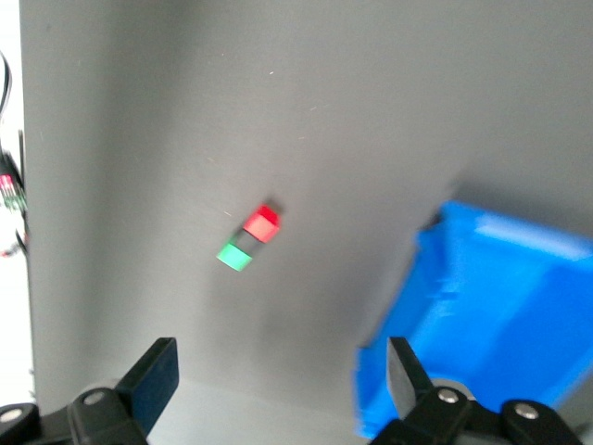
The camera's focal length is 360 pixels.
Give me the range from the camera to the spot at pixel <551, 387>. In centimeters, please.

49 cm

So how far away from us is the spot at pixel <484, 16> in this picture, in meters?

0.42 m

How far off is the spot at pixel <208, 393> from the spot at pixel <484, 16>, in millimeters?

767 mm

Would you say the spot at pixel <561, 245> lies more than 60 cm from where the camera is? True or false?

false

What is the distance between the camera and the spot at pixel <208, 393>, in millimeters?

713 mm

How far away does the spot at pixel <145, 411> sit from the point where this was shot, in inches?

5 in

